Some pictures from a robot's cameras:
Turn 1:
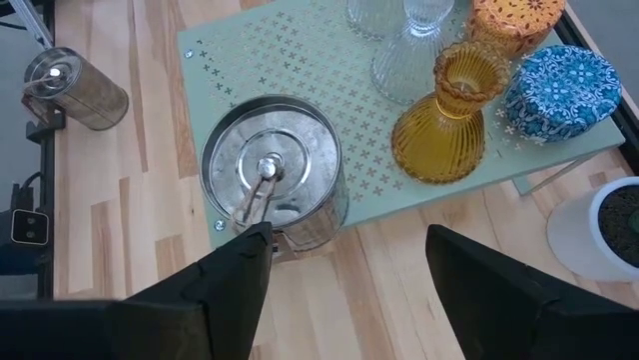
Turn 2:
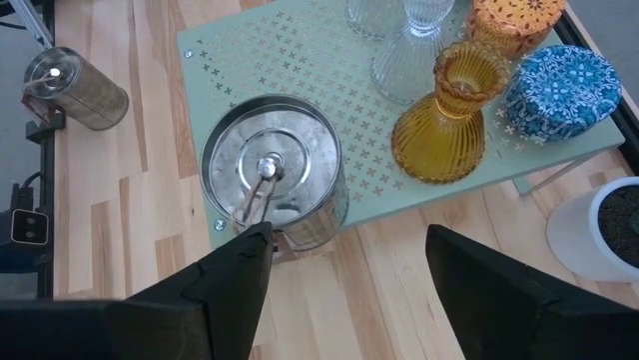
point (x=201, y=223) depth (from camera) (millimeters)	411
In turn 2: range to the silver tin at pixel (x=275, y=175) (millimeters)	161
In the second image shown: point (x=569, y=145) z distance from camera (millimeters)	233
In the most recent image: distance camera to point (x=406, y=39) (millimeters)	234
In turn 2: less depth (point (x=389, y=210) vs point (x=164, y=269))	point (x=389, y=210)
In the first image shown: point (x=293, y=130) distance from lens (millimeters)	169
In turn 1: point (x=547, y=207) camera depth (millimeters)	363
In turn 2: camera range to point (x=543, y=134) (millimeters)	222
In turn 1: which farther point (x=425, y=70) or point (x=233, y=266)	point (x=425, y=70)
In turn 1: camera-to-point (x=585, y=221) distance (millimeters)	301
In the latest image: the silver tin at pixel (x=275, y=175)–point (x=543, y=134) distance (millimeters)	189
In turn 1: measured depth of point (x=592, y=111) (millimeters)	201
